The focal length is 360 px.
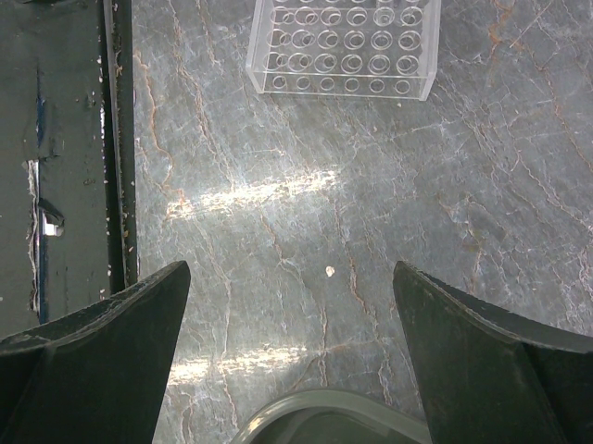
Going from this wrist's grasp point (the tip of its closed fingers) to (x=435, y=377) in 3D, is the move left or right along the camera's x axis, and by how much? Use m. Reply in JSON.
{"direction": "right", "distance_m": 0.044}

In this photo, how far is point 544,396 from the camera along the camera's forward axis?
0.061m

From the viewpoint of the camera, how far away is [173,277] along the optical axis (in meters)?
0.134

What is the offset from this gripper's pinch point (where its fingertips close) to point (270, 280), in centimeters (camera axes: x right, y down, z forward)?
(-1.6, 2.2, 11.6)

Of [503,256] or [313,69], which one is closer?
[503,256]

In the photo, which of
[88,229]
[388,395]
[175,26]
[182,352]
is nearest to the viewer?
[388,395]

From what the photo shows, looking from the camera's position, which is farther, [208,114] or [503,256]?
[208,114]

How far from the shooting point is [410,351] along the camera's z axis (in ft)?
0.426

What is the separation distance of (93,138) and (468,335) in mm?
325

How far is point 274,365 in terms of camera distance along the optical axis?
0.254 meters

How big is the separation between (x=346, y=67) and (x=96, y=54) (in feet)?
0.737

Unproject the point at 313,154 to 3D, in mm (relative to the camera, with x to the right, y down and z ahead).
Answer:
(14, -52, 277)

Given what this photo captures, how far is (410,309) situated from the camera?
0.130m

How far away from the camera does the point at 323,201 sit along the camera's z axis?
0.884ft

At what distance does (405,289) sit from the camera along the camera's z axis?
0.135 meters

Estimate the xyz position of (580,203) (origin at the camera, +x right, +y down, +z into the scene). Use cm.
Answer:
(19.3, -1.3, 24.2)

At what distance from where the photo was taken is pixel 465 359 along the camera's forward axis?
0.088 m

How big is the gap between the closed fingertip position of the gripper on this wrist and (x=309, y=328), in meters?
0.120

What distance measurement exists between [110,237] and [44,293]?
0.226 feet

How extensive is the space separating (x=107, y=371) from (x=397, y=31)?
0.932 feet

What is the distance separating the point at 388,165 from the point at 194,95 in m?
0.170

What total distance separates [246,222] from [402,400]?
164mm

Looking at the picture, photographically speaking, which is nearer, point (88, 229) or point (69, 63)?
point (88, 229)

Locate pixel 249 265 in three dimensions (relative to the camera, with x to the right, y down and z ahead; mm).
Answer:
(-34, 31, 270)

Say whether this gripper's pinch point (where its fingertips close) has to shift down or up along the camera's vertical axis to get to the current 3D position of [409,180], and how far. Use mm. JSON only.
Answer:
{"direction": "up", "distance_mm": 51}

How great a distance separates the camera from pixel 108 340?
87 millimetres

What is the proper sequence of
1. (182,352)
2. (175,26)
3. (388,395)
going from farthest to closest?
(175,26) > (182,352) > (388,395)
